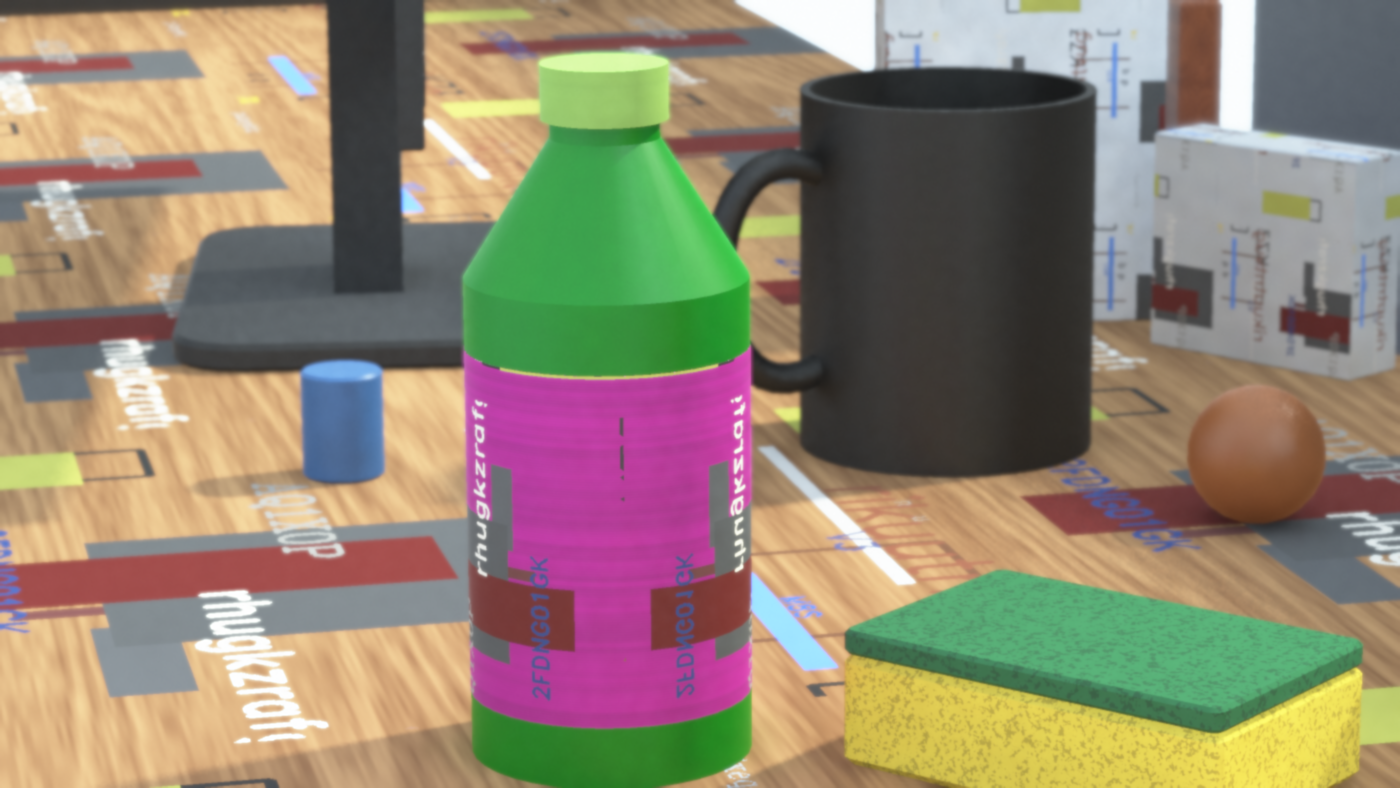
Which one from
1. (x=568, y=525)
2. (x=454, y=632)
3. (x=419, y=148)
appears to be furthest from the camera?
(x=419, y=148)

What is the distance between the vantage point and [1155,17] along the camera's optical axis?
4.491ft

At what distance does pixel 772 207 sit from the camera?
5.298 ft

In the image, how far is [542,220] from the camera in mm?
886

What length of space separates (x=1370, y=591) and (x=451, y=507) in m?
0.27

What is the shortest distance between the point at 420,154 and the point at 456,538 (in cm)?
65.1

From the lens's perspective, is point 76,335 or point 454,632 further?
point 76,335

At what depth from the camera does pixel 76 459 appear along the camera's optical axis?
1208 mm

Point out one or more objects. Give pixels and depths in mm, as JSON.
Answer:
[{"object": "box", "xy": [1276, 250], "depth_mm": 1311}, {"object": "bottle", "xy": [608, 454], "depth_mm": 883}]

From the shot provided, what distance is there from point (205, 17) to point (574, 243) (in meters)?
1.35

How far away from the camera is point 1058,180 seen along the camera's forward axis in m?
1.17

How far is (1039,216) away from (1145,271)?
229 millimetres

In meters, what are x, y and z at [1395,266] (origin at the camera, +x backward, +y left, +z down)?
(-1.307, -0.233, -0.043)

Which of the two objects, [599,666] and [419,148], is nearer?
[599,666]

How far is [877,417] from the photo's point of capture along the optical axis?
3.874ft

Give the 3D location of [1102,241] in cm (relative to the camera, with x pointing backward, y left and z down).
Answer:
(-138.7, -14.3, -5.4)

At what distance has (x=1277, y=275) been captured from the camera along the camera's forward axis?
1.31m

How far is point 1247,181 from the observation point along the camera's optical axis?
1315 millimetres
